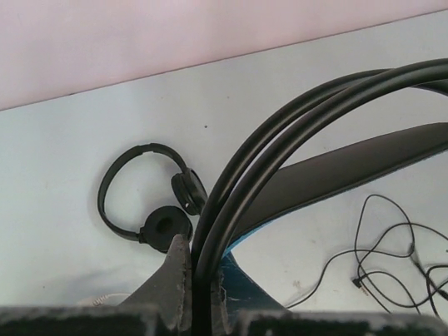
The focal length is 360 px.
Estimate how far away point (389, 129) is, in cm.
61.9
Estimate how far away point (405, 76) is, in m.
0.10
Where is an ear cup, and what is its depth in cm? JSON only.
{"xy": [168, 224], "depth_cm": 51.9}
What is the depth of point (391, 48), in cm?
69.1
